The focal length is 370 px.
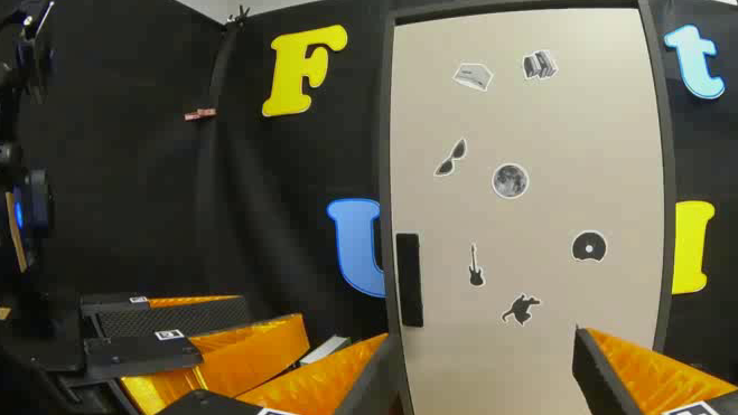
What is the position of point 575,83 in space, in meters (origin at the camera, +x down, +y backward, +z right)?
(-0.181, -0.372, 0.255)

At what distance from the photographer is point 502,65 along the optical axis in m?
0.419

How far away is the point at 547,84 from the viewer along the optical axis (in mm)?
391

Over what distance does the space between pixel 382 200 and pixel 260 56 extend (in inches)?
37.82

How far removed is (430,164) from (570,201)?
0.191 metres

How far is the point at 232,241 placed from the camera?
1165 millimetres

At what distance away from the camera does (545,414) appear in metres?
0.412

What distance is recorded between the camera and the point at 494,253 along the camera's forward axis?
43.2 centimetres

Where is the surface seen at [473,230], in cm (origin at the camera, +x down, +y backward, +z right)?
(3.6, -44.4, 13.2)

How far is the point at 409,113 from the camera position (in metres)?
0.482

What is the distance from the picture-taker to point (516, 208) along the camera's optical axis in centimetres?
41.6

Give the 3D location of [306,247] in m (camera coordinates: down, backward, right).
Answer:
(0.137, -1.063, -0.193)

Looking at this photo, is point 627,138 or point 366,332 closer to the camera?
point 627,138

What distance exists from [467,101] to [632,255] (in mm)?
317

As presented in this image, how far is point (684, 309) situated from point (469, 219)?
1.012 meters

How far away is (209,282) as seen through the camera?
1.169 m

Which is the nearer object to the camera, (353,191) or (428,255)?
(428,255)

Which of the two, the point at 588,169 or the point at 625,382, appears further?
the point at 588,169

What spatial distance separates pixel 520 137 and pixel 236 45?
1.213 metres

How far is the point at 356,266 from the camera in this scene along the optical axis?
100.0 centimetres

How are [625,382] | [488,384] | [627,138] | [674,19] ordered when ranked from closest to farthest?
1. [625,382]
2. [627,138]
3. [488,384]
4. [674,19]

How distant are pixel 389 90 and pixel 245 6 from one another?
1.339 m

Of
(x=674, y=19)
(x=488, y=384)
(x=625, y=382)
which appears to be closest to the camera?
(x=625, y=382)
